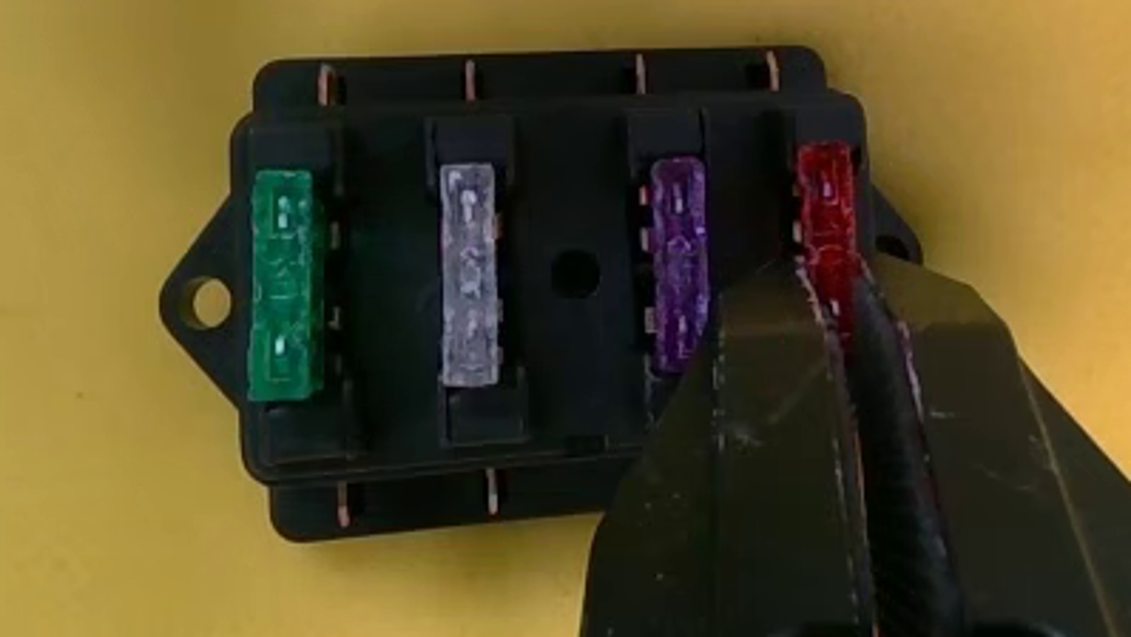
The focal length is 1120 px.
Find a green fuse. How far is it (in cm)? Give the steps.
Position in the image: (288, 214)
Edges: (285, 400), (289, 172)
Span in pixels = sqrt((289 - 285)^2 + (400 - 172)^2) = 228 px
Actual span ≈ 2.2 cm
Depth = focal length * actual span / span in pixels = 1120 * 2.2 / 228 = 10.8 cm
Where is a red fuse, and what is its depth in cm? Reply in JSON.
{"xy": [825, 163], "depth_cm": 11.0}
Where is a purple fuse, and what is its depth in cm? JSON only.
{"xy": [680, 180], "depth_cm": 11.6}
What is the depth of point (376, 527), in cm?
11.8
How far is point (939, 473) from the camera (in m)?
0.066
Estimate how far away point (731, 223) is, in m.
0.119
